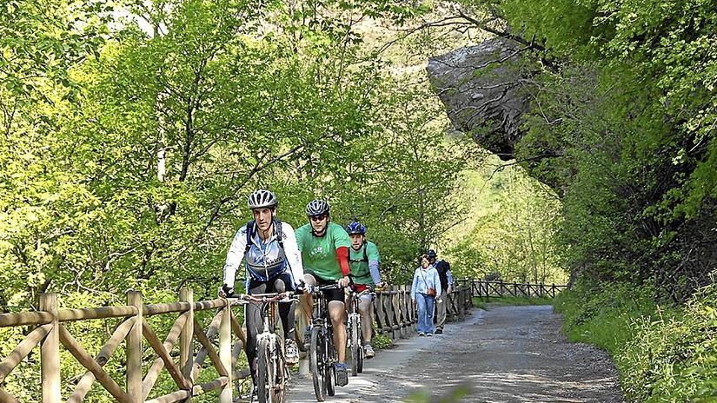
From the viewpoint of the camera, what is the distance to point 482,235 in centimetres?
7421

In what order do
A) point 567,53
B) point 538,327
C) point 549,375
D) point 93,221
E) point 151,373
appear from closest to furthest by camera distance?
1. point 151,373
2. point 549,375
3. point 93,221
4. point 567,53
5. point 538,327

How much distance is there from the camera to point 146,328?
7942mm

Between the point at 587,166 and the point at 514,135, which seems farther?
the point at 514,135

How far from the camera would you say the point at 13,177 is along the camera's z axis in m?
16.1

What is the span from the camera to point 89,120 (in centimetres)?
1743

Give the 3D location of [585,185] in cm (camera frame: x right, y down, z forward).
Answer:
(552, -39, 2277)

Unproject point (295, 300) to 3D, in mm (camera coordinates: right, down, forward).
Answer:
(-596, 940, 8911)

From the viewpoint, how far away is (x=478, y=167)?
121 ft

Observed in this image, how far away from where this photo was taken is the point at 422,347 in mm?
19558

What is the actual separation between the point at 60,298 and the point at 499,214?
59736 millimetres

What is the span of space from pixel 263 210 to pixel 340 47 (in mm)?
16800

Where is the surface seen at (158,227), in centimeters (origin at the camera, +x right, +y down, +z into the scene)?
(-357, 47, 1673)

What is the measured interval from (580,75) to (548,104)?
4.59 meters

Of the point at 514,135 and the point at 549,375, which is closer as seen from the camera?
the point at 549,375

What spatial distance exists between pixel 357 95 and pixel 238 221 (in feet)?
12.7

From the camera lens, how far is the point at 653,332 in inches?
419

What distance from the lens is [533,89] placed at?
112 ft

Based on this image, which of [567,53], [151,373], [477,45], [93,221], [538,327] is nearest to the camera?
[151,373]

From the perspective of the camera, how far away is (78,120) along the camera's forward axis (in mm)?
17087

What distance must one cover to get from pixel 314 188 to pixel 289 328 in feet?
38.0

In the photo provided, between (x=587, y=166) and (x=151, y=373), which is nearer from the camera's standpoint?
(x=151, y=373)

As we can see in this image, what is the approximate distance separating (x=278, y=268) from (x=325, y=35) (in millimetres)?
11158
